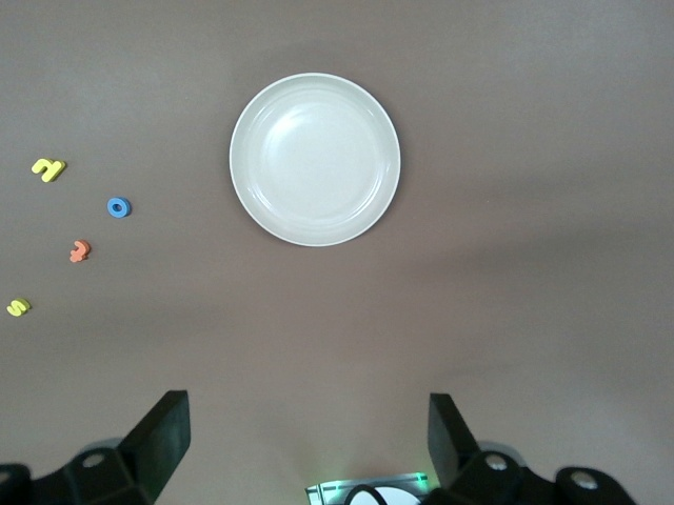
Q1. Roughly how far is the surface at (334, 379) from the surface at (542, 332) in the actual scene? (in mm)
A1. It comes to 301 mm.

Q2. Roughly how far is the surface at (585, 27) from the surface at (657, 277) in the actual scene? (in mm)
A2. It comes to 334 mm.

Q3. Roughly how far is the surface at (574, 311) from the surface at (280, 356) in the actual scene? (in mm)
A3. It comes to 413 mm.

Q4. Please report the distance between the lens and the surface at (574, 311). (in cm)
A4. 55.5 cm or so.

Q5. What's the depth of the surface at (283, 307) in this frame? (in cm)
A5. It's 55.7 cm away.

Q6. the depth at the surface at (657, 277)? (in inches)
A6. Around 21.2 in.

